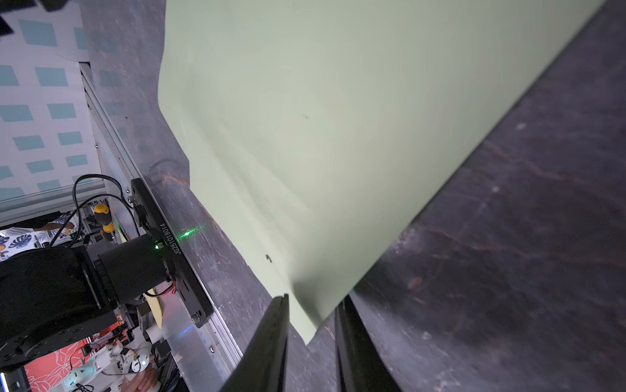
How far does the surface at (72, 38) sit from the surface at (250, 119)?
approximately 42.9 cm
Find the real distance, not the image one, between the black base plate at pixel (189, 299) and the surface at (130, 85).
approximately 23.4 cm
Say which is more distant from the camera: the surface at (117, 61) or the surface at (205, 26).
the surface at (117, 61)
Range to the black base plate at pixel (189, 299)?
approximately 27.3 cm
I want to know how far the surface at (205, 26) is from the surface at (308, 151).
approximately 7.4 cm
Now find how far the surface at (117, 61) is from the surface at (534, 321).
approximately 34.9 cm
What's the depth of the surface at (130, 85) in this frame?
approximately 22.2 cm
